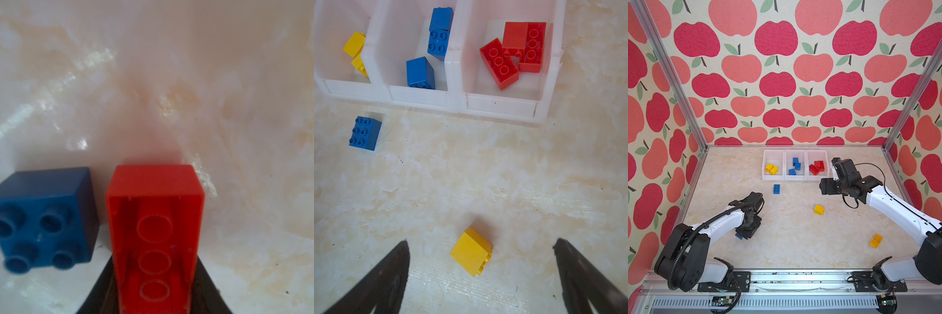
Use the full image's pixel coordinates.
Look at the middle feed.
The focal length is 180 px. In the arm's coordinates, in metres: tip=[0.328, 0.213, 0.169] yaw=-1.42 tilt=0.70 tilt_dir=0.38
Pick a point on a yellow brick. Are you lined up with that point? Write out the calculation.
Yellow brick: pixel (471, 254)
Where the gripper would land if lowered vertically: (501, 213)
Error right in the image ~ -0.034 m
Error up in the image ~ -0.040 m
Image right, in the arm's axes = (cos(yaw), sin(yaw)) = (cos(-1.42), sin(-1.42)) = (0.150, -0.989)
Image up, in the arm's axes = (-sin(yaw), cos(yaw)) = (0.989, 0.150)
Move = error right * image right + error up * image up = -0.034 * (0.150, -0.989) + (-0.040) * (0.989, 0.150) = (-0.045, 0.028) m
New position = tip + move = (0.328, 0.213) + (-0.045, 0.028) = (0.283, 0.241) m
Distance to move = sqrt((-0.045)**2 + 0.028**2) = 0.053 m
Lined up (within 0.02 m)? 0.053 >= 0.02, so no
